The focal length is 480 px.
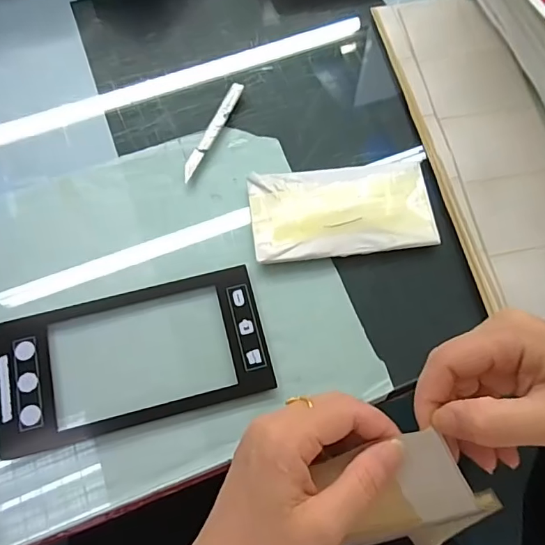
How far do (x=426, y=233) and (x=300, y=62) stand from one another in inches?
8.22

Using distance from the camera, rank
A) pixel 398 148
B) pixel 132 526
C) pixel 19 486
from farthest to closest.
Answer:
pixel 132 526 > pixel 398 148 > pixel 19 486

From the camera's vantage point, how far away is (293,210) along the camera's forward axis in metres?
0.398

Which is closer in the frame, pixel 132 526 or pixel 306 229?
pixel 306 229

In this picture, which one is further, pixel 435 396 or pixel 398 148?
pixel 398 148

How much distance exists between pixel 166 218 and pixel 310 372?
0.583ft

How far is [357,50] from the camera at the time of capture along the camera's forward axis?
46.9 cm

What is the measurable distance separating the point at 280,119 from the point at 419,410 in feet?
0.983

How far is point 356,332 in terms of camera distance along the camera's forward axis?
37.7 cm

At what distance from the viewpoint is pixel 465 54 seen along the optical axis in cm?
46.2

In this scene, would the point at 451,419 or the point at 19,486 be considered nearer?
the point at 451,419

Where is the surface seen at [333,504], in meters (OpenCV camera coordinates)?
(0.029, 0.109, 0.223)

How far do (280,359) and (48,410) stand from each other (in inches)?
6.72

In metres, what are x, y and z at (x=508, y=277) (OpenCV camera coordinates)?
(0.189, 0.004, 0.382)

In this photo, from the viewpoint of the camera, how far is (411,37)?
47.0cm

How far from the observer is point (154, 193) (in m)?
0.422

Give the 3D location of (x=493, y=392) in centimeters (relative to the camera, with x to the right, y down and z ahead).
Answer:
(12.2, 6.6, 26.2)

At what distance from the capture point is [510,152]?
42.1cm

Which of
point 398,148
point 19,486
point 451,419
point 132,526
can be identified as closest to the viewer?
point 451,419

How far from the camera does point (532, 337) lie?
0.224m

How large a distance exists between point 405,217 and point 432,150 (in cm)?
7.5

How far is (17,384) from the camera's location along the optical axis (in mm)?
352

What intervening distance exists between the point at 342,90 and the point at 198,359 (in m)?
0.282
